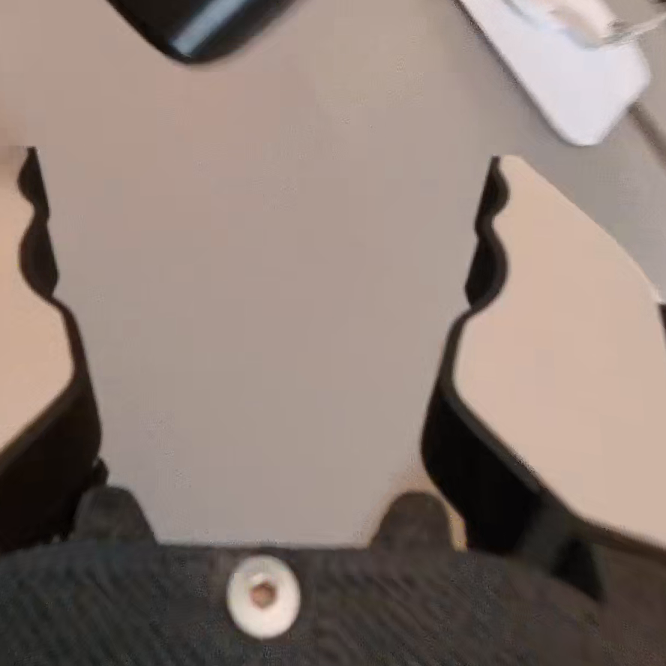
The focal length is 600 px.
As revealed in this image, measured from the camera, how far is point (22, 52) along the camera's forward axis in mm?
184

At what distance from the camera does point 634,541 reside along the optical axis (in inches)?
2.75

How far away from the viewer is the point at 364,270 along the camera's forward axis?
255 millimetres

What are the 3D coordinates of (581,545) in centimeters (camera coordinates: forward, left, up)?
(7.0, -2.4, -1.9)

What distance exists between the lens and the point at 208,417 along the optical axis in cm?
20.4

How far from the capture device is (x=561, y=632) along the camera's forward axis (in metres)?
0.059

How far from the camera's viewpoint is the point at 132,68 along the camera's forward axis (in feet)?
0.679

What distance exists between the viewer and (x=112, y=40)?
20.4 centimetres

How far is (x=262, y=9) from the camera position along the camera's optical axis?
8.6 cm

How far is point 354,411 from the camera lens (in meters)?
0.238
